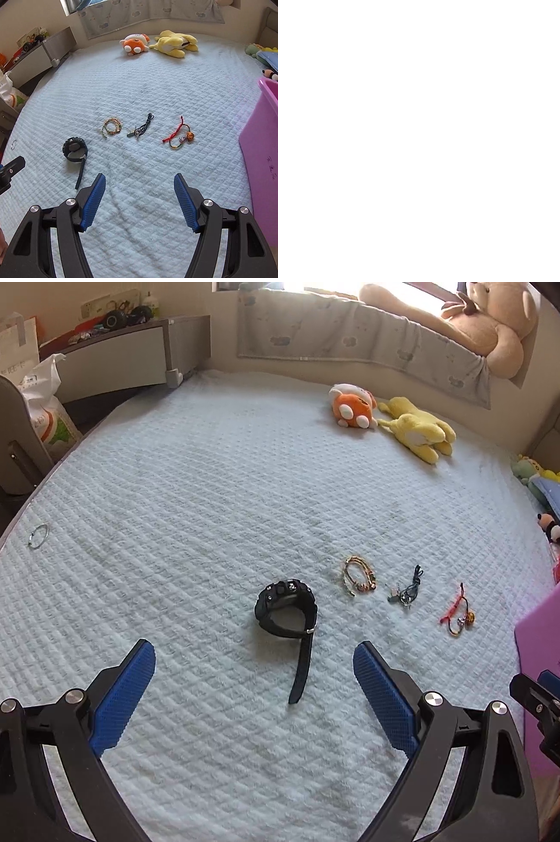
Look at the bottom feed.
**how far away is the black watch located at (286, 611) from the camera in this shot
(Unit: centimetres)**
31.1 centimetres.

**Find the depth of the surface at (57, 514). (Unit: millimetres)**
341 millimetres.

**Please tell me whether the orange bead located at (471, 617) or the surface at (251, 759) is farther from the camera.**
The orange bead located at (471, 617).

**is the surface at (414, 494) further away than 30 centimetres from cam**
Yep.

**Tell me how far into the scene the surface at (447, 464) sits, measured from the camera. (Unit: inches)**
24.6 inches.

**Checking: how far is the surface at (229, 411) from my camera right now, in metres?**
0.602 metres.

